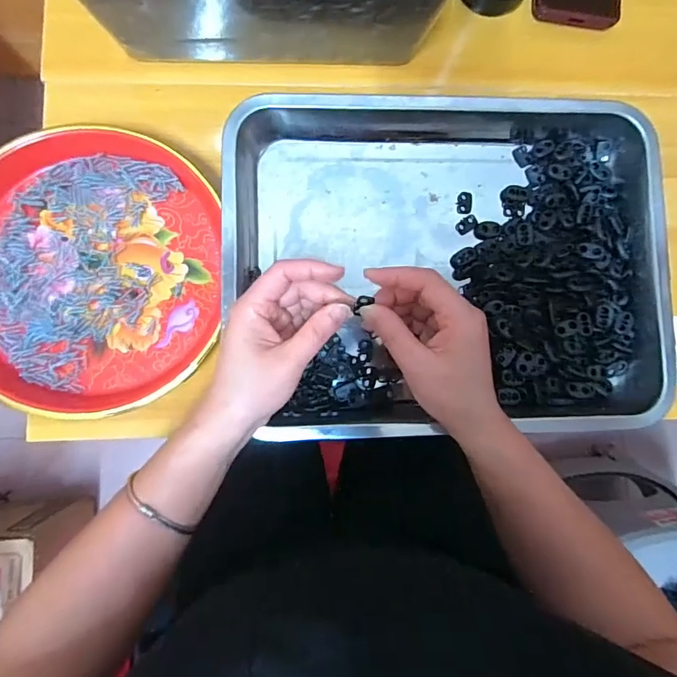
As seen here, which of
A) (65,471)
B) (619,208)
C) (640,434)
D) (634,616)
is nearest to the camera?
(634,616)

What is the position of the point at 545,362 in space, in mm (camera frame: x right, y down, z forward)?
(172, 19, 376)

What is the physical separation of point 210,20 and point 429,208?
231 mm

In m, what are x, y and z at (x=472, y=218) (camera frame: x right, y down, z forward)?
(0.119, -0.107, 0.393)

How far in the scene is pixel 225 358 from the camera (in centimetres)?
29.2

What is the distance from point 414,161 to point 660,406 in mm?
289

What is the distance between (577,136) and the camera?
0.39 m

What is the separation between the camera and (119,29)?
0.34 metres

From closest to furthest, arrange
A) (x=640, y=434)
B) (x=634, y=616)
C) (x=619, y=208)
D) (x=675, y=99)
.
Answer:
(x=634, y=616) < (x=619, y=208) < (x=675, y=99) < (x=640, y=434)

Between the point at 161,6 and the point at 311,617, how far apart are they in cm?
56.9

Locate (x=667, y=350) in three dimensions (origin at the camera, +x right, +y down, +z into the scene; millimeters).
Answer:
(272, 9, 375)

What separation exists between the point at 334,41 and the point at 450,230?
0.19 metres

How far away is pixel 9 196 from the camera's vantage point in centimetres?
36.2

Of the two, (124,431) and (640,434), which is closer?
(124,431)

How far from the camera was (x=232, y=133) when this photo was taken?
0.34m

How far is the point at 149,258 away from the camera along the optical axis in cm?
37.1

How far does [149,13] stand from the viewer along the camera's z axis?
1.064ft

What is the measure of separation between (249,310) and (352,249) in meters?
0.13

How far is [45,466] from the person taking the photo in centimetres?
86.8

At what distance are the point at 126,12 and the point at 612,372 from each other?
48.9cm

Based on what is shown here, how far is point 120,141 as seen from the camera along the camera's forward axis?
14.60 inches

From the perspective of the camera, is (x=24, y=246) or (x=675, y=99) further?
(x=675, y=99)

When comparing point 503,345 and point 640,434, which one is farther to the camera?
point 640,434
